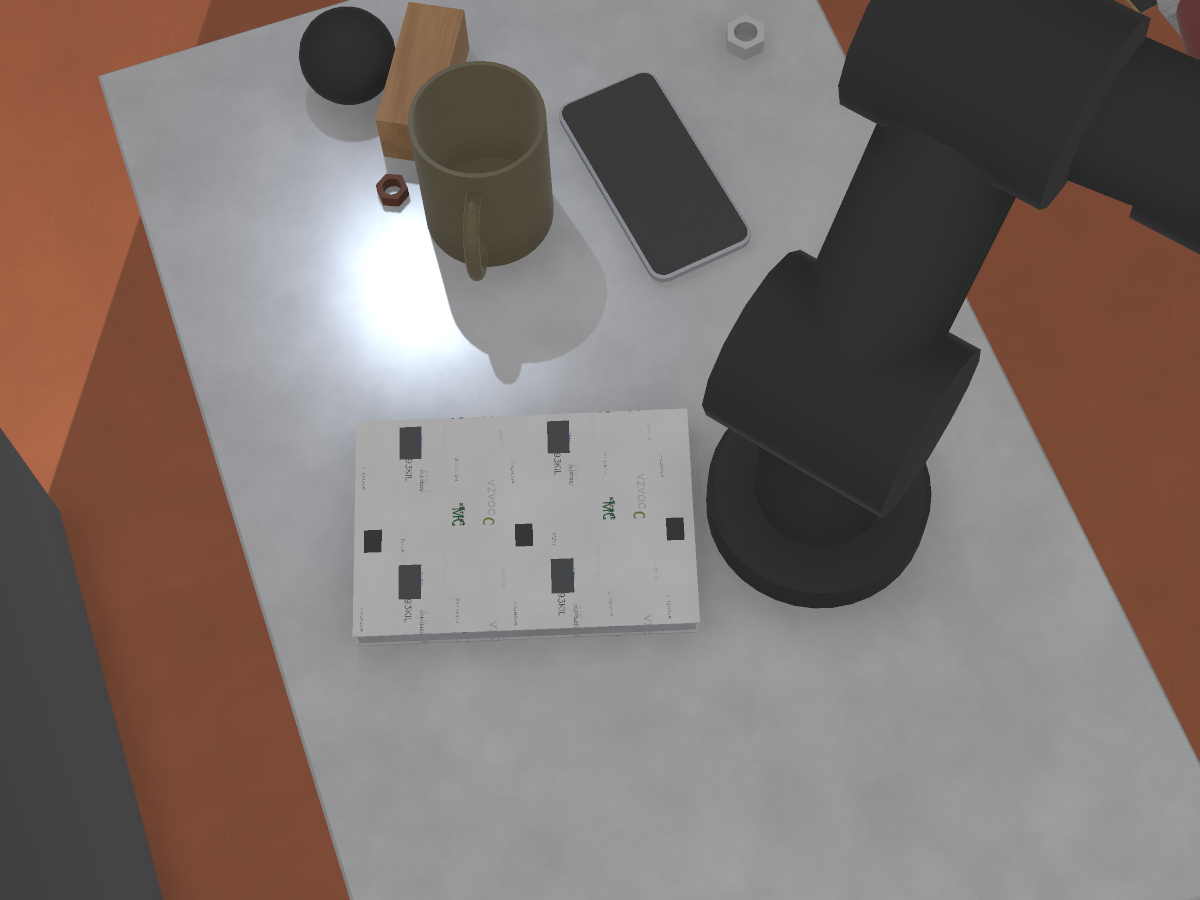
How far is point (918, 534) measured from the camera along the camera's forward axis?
47.11 inches

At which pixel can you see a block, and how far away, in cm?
(415, 62), 133.3 cm

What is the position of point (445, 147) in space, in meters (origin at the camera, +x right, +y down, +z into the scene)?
(-0.104, -0.203, 1.317)

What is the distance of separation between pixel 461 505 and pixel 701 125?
332mm

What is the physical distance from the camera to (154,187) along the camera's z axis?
1.349 metres

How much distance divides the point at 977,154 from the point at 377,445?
0.462 metres

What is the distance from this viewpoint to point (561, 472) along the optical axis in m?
1.234

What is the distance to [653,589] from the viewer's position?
1.201 meters

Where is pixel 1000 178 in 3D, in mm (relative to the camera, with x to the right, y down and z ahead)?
(195, -132, 954)

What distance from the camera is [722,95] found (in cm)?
137.0

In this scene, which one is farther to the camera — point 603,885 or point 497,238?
point 497,238

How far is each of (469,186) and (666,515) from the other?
0.240 m

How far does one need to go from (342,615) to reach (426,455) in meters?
0.114

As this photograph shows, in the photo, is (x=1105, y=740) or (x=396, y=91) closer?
(x=1105, y=740)

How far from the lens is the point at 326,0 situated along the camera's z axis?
2.217 m

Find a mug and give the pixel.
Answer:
[482, 138]

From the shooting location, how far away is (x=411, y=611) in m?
1.198

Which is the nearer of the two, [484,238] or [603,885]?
[603,885]

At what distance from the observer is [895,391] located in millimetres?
1019
